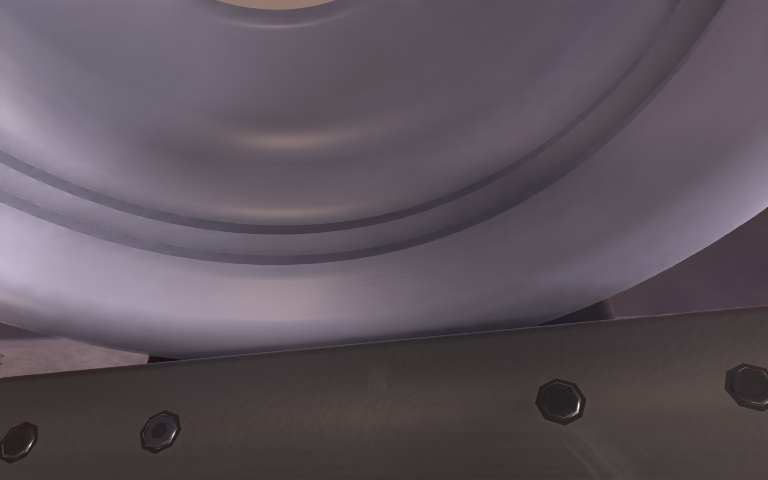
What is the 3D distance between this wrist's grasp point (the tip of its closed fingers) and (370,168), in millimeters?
54

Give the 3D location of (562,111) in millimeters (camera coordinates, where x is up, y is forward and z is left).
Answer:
(13, 64, -19)

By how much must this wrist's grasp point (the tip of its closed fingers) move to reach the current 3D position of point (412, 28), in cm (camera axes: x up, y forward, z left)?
(0.3, -5.9, -0.1)

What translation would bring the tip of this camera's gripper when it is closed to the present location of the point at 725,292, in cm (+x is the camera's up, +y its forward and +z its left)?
(-5.5, 26.9, -21.9)

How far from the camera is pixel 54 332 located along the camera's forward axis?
0.231ft

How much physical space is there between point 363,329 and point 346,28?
0.115 feet

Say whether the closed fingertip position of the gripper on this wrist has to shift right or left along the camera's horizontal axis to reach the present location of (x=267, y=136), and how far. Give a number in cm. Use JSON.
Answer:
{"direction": "left", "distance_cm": 1.7}

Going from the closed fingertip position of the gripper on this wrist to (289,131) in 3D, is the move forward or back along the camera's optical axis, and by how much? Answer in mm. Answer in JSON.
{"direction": "back", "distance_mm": 50}

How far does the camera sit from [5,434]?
7.2 centimetres

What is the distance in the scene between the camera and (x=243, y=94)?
0.077 meters

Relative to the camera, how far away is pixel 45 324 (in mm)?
69

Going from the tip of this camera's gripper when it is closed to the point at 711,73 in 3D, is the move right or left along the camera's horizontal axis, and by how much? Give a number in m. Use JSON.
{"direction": "right", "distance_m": 0.025}

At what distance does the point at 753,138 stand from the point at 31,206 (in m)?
0.070

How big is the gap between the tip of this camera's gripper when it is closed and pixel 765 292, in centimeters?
36.6

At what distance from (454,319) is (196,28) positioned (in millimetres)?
45

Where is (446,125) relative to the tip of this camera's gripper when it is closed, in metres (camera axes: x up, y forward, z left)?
(-0.007, -0.055, -0.005)

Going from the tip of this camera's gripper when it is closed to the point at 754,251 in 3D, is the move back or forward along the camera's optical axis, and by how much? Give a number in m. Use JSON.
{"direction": "forward", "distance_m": 0.289}

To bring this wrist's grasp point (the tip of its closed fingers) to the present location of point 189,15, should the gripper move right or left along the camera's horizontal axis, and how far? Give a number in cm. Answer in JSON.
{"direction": "left", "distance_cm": 2.4}

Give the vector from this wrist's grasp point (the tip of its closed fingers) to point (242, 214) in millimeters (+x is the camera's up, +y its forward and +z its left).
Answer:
(-18, -53, 20)

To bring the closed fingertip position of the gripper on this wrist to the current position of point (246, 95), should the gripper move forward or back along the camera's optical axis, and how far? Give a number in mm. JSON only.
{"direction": "back", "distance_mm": 53}
